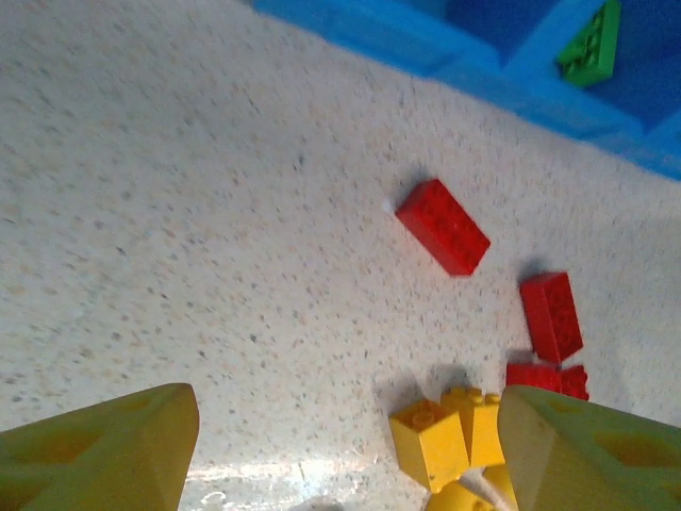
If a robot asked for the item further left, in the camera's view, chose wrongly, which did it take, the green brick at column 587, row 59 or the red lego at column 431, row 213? The green brick
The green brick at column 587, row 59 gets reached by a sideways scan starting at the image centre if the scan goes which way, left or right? Right
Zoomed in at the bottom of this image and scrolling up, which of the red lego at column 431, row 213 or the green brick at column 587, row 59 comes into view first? The red lego
